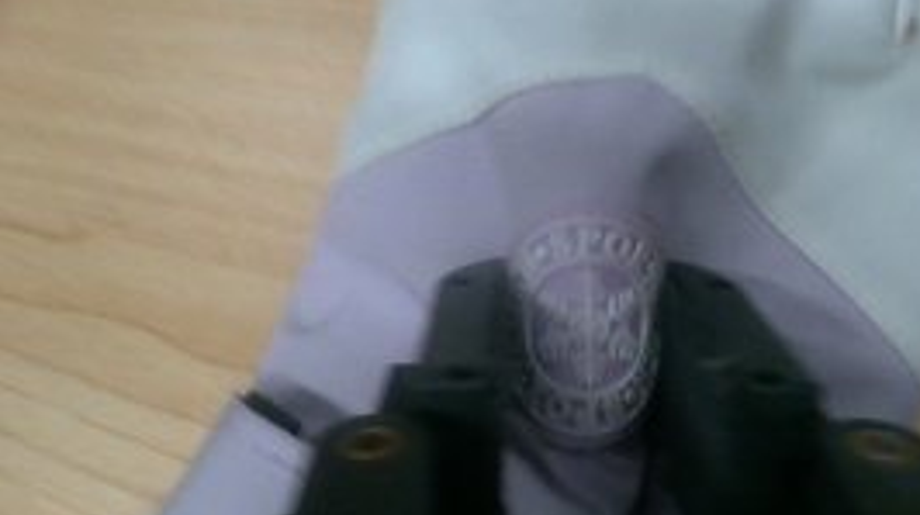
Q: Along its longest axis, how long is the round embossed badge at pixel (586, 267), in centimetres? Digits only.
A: 3
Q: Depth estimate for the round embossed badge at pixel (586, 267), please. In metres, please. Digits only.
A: 0.10
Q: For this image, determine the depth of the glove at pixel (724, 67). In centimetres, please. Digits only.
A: 12
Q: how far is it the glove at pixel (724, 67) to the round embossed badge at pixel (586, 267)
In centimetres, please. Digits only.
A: 5
